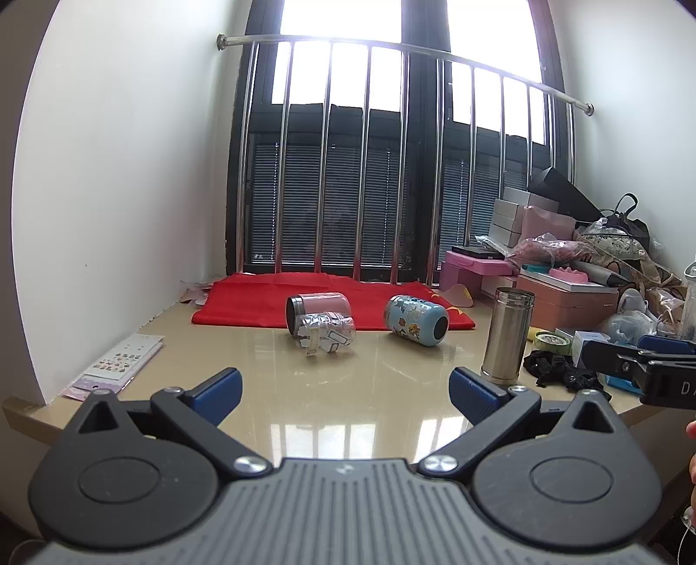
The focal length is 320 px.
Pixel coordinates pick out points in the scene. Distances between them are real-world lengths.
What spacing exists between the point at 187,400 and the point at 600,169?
1585mm

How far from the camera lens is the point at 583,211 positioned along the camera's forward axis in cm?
86.9

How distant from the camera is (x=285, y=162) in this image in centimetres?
103.1

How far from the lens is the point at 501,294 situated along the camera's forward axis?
43.9 cm

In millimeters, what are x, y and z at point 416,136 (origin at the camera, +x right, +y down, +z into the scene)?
(251, -558, 1057)

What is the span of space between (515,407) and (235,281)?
2.725ft

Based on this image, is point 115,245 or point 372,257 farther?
point 372,257

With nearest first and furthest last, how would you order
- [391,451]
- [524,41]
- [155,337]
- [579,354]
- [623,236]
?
1. [391,451]
2. [579,354]
3. [155,337]
4. [623,236]
5. [524,41]

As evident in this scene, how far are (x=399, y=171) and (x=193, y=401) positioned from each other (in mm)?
1043

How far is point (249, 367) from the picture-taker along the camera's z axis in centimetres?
48.8

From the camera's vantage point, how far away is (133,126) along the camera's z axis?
18.73 inches

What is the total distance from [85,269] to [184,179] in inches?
19.30

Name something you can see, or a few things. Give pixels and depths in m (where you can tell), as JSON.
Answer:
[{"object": "steel tumbler", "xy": [507, 340], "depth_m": 0.434}, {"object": "light blue cartoon cup", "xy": [416, 320], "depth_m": 0.591}, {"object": "beige table", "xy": [348, 391], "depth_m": 0.440}, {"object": "clear patterned cup", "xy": [324, 334]}, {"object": "red cloth", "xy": [319, 283], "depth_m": 0.900}]

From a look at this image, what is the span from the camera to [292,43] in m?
0.855

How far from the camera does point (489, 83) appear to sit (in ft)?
3.303

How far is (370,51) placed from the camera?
2.902 ft

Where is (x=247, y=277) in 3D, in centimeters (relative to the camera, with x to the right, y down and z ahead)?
(-30.8, -4.6, 98.0)

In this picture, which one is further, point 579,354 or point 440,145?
point 440,145
